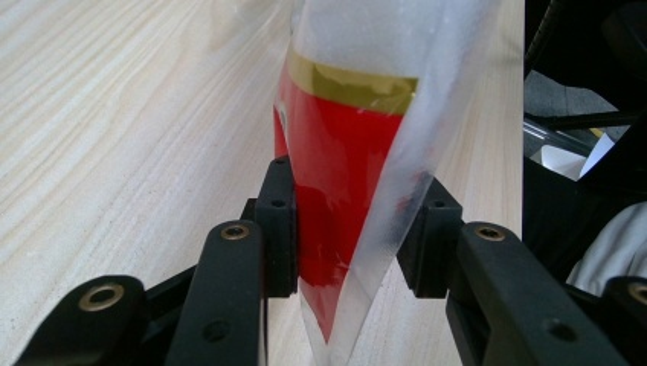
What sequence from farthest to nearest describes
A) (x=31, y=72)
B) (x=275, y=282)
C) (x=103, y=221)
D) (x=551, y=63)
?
(x=551, y=63) > (x=31, y=72) > (x=103, y=221) > (x=275, y=282)

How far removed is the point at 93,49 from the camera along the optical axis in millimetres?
212

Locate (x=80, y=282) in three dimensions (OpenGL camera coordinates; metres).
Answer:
(-0.110, -0.045, -0.149)

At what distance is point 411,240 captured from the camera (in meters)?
0.091

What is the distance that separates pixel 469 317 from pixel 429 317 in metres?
0.113

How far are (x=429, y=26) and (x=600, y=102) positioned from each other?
1.789 m

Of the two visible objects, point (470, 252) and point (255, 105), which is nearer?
point (470, 252)

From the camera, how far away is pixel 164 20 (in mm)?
238

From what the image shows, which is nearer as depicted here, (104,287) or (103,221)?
(104,287)

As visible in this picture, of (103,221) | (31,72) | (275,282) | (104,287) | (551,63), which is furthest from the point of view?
(551,63)

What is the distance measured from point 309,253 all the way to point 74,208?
0.141 m

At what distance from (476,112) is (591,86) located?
132.2 cm

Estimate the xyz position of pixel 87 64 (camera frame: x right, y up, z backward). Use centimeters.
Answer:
(-14.8, 7.4, -20.6)

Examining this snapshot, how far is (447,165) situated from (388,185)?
0.578ft

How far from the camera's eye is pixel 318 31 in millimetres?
66

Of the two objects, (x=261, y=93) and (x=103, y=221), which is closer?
(x=103, y=221)

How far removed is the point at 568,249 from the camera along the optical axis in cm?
29.8

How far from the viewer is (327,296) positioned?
0.091 meters

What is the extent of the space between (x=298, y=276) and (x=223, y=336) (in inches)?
1.79

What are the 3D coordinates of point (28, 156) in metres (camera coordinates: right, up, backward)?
(-0.153, 0.014, -0.171)

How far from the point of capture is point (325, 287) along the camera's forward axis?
0.090 meters

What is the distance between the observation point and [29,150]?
173mm

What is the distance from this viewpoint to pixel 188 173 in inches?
7.32
